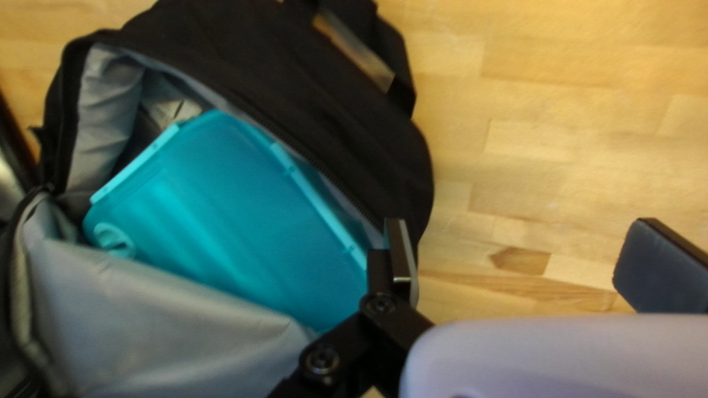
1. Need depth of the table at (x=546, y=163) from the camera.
Around 28.8 cm.
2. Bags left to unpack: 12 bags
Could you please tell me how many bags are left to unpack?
12 bags
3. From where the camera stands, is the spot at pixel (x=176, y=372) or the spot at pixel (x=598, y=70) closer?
The spot at pixel (x=598, y=70).
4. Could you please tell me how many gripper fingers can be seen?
Two
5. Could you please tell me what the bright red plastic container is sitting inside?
It's teal, not red, and it's in an open bag.
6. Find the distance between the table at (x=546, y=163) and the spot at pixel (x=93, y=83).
Close to 32.4 cm.
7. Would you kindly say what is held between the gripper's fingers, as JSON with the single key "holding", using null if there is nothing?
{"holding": null}
